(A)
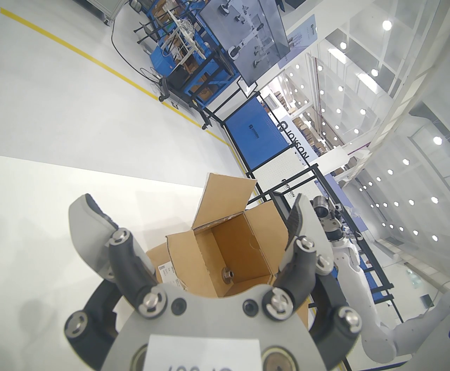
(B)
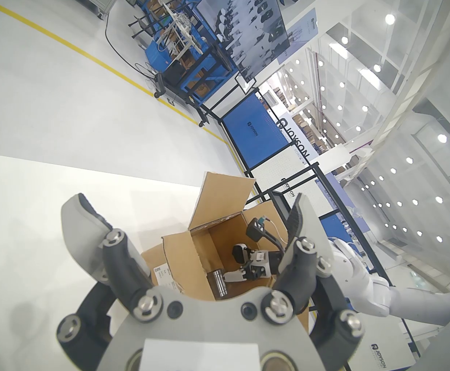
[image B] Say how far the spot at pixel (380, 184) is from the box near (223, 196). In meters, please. 7.51m or so.
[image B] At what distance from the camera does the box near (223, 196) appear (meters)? About 0.41m.
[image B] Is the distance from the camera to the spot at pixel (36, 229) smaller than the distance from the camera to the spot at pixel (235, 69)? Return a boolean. true
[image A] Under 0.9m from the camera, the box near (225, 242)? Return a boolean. true
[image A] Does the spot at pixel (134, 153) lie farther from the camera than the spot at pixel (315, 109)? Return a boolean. false
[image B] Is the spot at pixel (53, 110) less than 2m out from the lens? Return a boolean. true
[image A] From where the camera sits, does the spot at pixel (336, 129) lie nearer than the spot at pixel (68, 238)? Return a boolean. false
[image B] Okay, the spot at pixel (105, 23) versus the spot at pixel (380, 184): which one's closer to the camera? It looks like the spot at pixel (105, 23) is nearer.
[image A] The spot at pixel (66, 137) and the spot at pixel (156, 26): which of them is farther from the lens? The spot at pixel (156, 26) is more distant.
